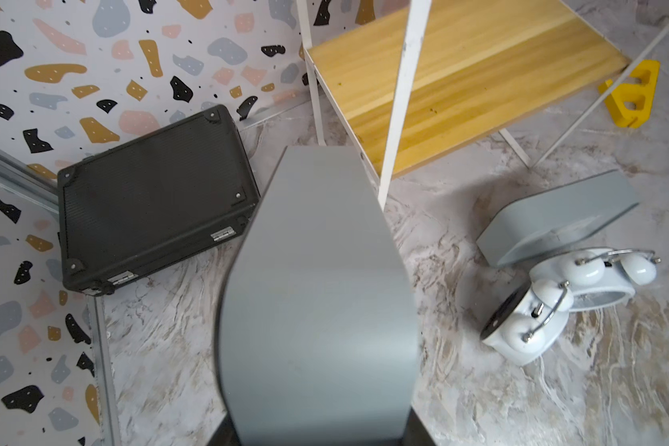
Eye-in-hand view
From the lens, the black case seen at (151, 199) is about 40.4 centimetres away.
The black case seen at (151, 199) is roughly 29.6 centimetres across.
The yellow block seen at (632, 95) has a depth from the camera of 43.6 centimetres.
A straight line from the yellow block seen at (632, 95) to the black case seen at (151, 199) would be 77.9 centimetres long.
